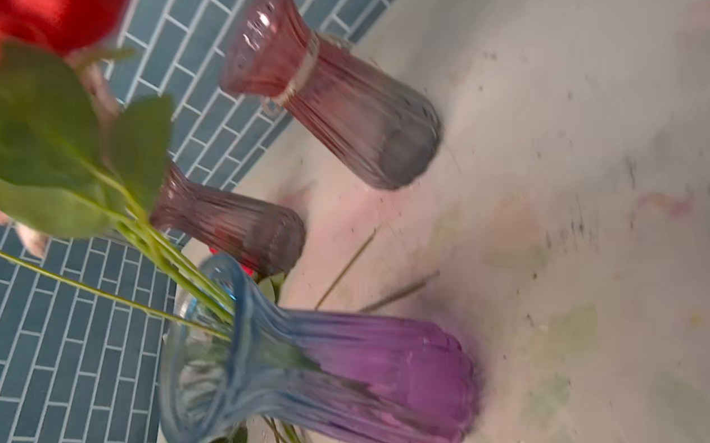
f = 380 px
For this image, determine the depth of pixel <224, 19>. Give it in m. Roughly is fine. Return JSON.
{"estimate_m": 0.60}
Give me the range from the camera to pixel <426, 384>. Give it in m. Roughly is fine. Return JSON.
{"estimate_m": 0.28}
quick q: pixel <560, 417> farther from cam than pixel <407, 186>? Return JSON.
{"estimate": false}
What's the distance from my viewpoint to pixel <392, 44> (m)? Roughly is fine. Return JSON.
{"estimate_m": 0.56}
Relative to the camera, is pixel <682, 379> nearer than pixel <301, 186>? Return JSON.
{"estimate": true}
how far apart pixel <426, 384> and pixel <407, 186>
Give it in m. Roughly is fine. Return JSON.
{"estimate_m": 0.22}
